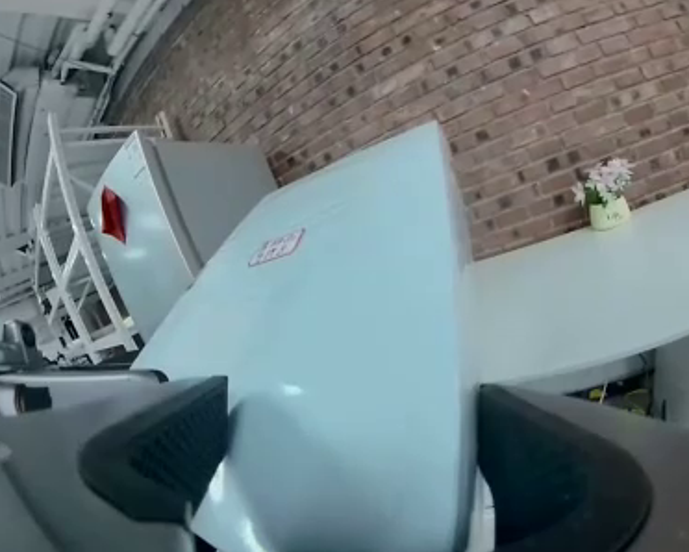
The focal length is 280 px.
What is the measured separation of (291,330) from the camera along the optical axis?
0.355 ft

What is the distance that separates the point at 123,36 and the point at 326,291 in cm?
184.2

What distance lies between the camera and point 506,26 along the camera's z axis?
1.949ft

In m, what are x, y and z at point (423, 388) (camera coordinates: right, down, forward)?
(0.021, 0.030, 0.071)

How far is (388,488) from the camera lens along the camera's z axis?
58mm

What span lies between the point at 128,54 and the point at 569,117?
237.9cm

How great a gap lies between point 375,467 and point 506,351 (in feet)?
1.664

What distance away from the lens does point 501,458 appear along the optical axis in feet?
0.212

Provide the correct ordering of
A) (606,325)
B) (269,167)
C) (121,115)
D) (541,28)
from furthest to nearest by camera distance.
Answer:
(121,115) → (269,167) → (541,28) → (606,325)

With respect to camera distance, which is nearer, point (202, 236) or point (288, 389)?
point (288, 389)

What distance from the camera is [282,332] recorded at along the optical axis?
0.110 metres

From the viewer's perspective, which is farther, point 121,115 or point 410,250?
point 121,115

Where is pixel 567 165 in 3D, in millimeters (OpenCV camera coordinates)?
(700, -331, 689)

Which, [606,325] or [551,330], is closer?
[606,325]

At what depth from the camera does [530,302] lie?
1.822 feet

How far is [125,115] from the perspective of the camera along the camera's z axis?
145.4cm

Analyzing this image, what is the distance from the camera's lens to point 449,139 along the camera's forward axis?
0.815 meters

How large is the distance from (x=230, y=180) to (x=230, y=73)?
64.4cm

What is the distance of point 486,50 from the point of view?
654 mm

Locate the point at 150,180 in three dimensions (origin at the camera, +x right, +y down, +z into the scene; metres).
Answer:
(-0.493, -0.232, 0.602)

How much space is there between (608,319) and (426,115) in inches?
30.54

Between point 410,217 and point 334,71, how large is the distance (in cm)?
104.7

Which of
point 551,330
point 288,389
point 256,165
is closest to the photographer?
point 288,389
